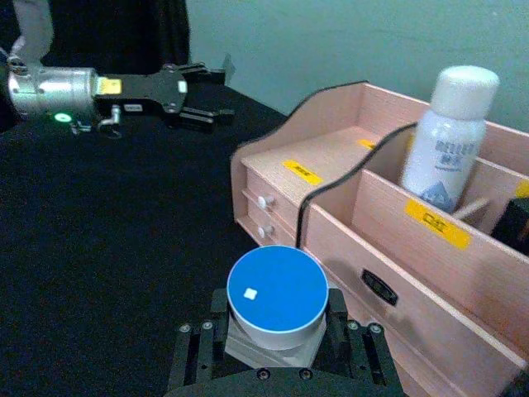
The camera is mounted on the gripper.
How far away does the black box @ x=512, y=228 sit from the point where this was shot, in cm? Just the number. 21.2
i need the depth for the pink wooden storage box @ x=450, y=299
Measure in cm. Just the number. 24.1
